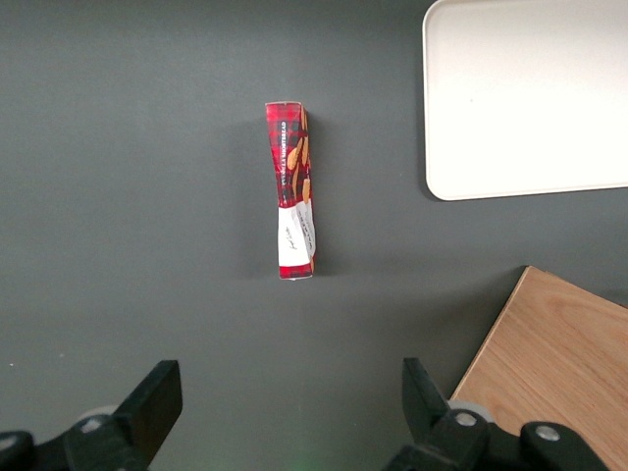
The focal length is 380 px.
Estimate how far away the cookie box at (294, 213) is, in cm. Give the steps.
Real size ≈ 20.8 cm
Opposite edges: (285, 102), (300, 279)
Apparent size = √((300 − 285)² + (279 − 102)²) = 178 px
Depth = focal length × real size / apparent size = 380 × 20.8 / 178 = 44.4 cm
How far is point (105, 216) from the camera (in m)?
0.557
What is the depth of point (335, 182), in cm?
54.6
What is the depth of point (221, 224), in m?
0.559
